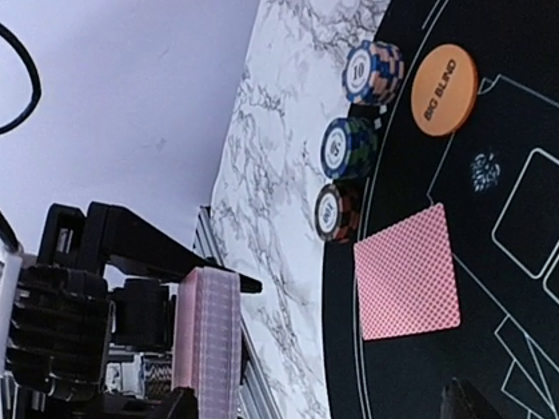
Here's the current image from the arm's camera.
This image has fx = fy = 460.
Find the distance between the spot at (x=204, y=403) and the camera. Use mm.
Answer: 156 mm
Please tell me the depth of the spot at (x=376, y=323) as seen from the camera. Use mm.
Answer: 268 mm
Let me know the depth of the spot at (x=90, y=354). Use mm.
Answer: 109 mm
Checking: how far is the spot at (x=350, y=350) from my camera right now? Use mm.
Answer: 294 mm
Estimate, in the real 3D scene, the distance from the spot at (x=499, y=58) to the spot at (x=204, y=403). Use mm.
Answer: 193 mm
